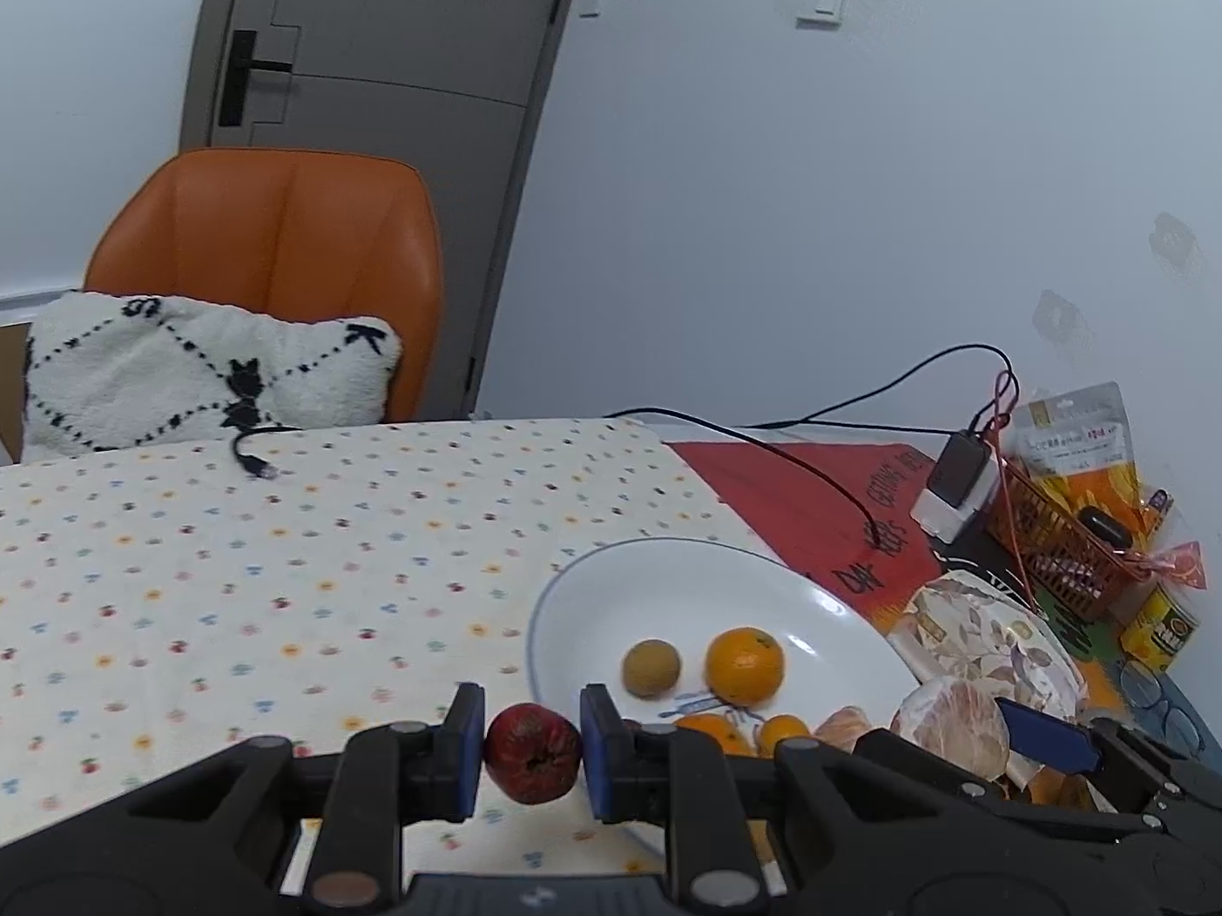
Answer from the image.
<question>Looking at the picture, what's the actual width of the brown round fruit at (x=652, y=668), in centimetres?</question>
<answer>about 2.7 cm</answer>
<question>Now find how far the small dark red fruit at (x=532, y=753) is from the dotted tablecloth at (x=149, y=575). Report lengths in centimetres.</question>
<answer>about 24.6 cm</answer>
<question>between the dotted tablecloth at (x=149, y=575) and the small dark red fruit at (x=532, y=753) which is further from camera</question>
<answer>the dotted tablecloth</answer>
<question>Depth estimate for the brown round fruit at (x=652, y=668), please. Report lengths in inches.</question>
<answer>about 11.1 in</answer>
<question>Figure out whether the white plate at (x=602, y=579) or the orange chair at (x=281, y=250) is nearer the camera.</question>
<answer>the white plate</answer>
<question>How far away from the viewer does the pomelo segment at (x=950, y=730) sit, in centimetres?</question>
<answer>about 18.9 cm</answer>
